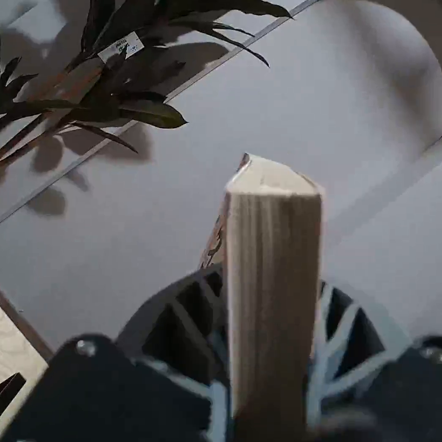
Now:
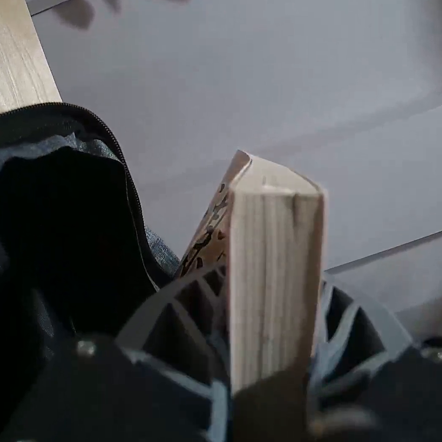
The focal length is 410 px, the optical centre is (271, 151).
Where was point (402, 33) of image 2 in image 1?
[357, 122]
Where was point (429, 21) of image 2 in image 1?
[377, 103]
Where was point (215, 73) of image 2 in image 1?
[198, 216]
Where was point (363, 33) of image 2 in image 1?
[322, 135]
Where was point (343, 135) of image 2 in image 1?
[336, 237]
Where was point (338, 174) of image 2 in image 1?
[344, 276]
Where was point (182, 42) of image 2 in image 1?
[158, 199]
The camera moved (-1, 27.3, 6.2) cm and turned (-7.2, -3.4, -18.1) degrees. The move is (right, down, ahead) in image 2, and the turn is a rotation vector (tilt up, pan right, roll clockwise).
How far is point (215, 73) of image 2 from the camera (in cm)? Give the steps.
In image 1: (198, 216)
Lens distortion: small
With the camera's turn undone = (198, 216) rotated by (7.2, 3.4, 18.1) degrees = (215, 143)
Disparity in y = 143 - 73 = 70 px
Pixels from centre = 143 - 151 = -8 px
Depth = (focal length × move down - pixels from centre × move ahead) / disparity = (410 × 27.3 - (-8) × 6.2) / 70 = (11193 - (-49.6)) / 70 = 11242.6 / 70 = 160.6 cm
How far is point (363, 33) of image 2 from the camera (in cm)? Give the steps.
In image 1: (322, 135)
Lens distortion: small
With the camera's turn undone = (322, 135) rotated by (7.2, 3.4, 18.1) degrees = (358, 104)
Disparity in y = 104 - 33 = 71 px
Pixels from centre = 104 - 151 = -47 px
Depth = (focal length × move down - pixels from centre × move ahead) / disparity = (410 × 27.3 - (-47) × 6.2) / 71 = (11193 - (-291.4)) / 71 = 11484.4 / 71 = 161.8 cm
